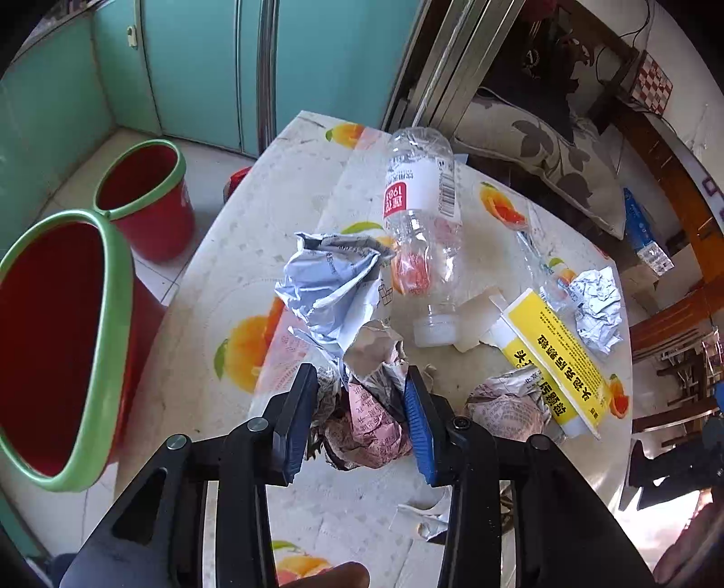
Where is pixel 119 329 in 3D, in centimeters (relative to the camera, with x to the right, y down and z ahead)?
(-13.9, 1.9, 11.8)

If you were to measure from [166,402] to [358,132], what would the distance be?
31.7 cm

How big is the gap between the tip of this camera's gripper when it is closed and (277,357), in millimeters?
66

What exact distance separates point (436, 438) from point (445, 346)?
0.439ft

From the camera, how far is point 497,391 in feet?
0.449

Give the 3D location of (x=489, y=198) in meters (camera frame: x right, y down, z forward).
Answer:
(0.153, -0.114, 0.281)

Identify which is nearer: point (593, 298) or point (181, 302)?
point (181, 302)

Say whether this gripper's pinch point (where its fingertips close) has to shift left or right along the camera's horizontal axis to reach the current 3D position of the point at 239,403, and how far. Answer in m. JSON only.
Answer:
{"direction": "left", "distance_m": 0.074}

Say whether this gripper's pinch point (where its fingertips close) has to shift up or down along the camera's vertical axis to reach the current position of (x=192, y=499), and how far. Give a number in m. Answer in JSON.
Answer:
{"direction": "down", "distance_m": 0.019}

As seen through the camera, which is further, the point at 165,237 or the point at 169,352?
the point at 165,237

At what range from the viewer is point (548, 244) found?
0.280 m

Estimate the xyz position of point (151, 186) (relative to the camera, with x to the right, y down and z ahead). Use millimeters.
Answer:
(-565, -304, 565)

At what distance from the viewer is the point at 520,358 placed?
6.71 inches

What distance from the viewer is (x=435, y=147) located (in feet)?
0.634

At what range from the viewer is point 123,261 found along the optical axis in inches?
5.39

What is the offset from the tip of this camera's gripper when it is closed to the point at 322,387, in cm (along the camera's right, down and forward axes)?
(-1.5, 0.5, -1.1)

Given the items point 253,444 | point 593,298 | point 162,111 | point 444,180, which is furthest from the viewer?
point 162,111

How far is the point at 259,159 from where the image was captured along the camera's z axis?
0.774 feet

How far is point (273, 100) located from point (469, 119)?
389 mm

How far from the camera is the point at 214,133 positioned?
727mm

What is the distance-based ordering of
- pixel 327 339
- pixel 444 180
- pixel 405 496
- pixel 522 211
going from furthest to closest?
pixel 522 211 > pixel 444 180 > pixel 405 496 > pixel 327 339

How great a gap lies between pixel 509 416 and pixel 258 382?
0.488 feet

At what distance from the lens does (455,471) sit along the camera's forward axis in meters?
0.062

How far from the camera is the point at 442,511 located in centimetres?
14.8

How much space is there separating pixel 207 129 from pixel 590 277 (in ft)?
3.462

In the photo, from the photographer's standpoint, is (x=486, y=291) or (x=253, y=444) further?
(x=486, y=291)

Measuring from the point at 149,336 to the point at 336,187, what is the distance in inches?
7.80
